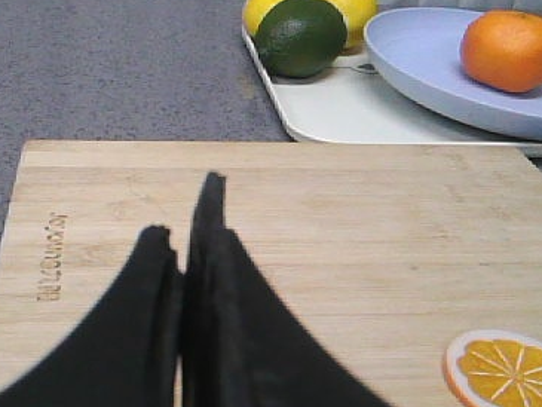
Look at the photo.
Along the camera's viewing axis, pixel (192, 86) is 59.1cm out.
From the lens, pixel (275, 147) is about 47.6cm away.
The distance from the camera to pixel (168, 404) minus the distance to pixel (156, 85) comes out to -50.3cm.
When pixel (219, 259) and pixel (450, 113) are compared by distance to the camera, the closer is pixel (219, 259).
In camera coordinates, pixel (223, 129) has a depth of 52.8cm.
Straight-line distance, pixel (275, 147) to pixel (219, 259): 37.2cm.
